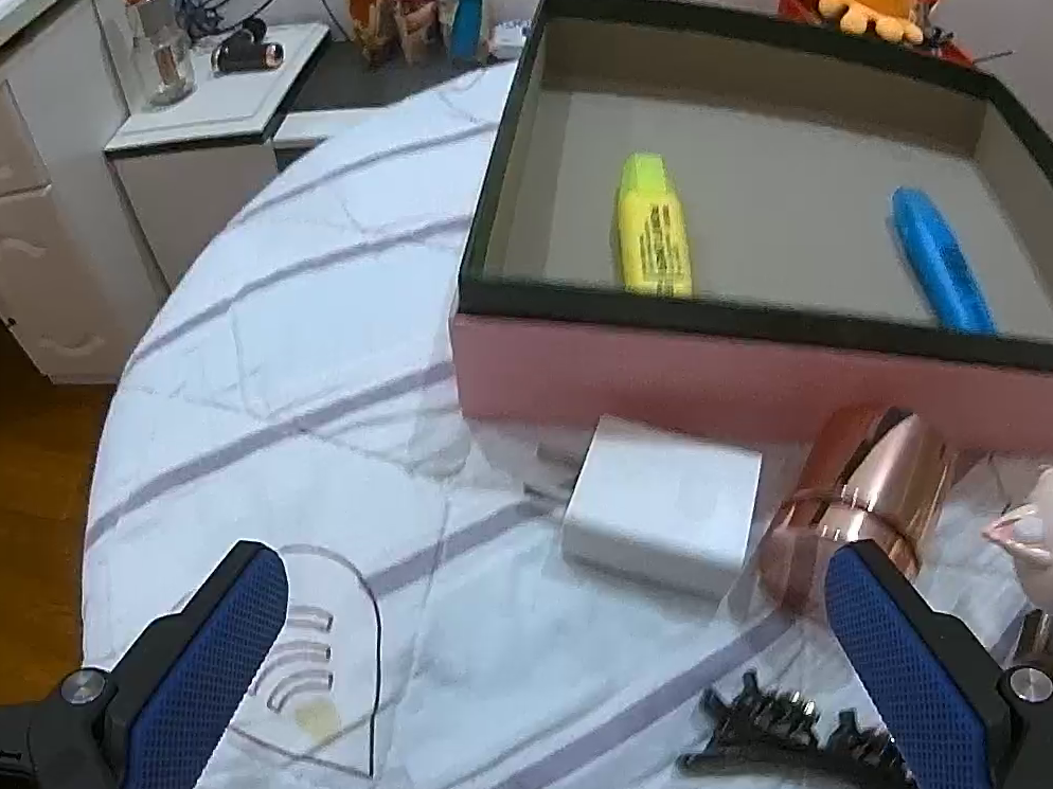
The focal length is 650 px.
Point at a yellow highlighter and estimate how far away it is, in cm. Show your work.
Location: (650, 213)
Edges: (617, 230), (683, 222)
Apparent size = √((683 − 617)² + (230 − 222)²) = 66 px
Real size ≈ 2.6 cm
Depth = focal length × real size / apparent size = 650 × 2.6 / 66 = 25.6 cm
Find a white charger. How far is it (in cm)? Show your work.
Location: (662, 504)
Edges: (579, 478), (750, 530)
Apparent size = √((750 − 579)² + (530 − 478)²) = 179 px
Real size ≈ 4.9 cm
Depth = focal length × real size / apparent size = 650 × 4.9 / 179 = 17.8 cm
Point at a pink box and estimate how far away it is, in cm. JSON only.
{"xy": [786, 131], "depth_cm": 32.9}
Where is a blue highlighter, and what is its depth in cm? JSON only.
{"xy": [927, 236], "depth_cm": 25.2}
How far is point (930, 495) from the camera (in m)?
0.155
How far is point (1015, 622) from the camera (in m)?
0.162
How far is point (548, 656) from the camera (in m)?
0.161
